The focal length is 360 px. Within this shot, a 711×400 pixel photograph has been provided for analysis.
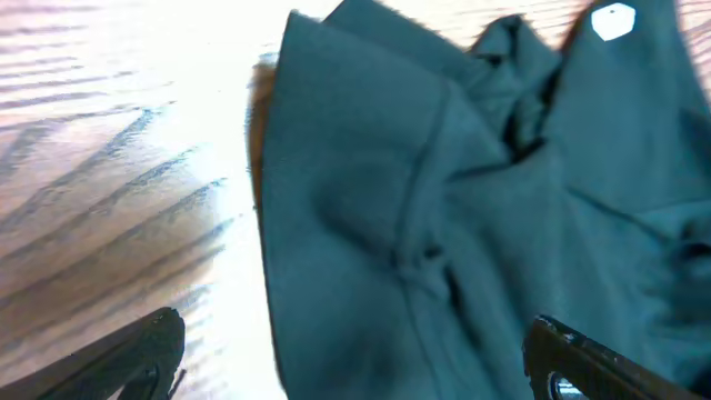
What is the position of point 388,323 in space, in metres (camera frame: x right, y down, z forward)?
(0.013, 0.050, 0.148)

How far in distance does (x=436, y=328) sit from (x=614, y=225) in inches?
4.74

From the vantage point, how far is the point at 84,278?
0.116 meters

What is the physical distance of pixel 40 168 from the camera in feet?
0.370

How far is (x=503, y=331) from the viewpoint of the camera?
15.2cm

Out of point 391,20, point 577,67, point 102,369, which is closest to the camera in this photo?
point 102,369

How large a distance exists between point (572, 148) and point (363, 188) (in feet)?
0.371

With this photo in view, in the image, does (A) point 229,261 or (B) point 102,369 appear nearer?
(B) point 102,369

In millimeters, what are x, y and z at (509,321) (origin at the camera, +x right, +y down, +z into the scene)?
(65, 51, 153)

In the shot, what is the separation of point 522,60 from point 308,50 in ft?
0.376

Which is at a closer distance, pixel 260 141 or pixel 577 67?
pixel 260 141

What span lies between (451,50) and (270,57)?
0.080 metres

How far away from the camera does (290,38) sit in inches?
4.57

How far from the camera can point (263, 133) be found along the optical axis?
140 mm

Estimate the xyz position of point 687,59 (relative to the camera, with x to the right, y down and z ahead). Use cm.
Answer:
(19.7, -8.4, 21.3)

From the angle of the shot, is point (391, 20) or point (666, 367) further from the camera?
point (666, 367)

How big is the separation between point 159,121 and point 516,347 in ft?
0.545

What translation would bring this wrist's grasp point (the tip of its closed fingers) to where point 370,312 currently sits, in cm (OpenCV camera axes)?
(0.6, 1.2, 5.2)

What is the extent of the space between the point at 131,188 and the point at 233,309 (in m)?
0.056

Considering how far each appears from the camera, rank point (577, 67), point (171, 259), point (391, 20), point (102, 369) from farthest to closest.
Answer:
1. point (577, 67)
2. point (391, 20)
3. point (171, 259)
4. point (102, 369)

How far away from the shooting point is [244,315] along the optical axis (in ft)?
0.443

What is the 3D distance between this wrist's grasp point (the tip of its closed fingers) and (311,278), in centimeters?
5.0

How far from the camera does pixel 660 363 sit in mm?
200

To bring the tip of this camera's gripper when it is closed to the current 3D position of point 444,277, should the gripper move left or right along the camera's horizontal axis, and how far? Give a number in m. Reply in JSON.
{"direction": "right", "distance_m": 0.039}

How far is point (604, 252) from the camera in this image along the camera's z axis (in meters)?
0.187

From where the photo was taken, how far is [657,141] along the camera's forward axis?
20.5 centimetres

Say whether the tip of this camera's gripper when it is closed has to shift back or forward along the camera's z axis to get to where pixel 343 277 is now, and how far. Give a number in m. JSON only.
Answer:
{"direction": "forward", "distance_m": 0.050}
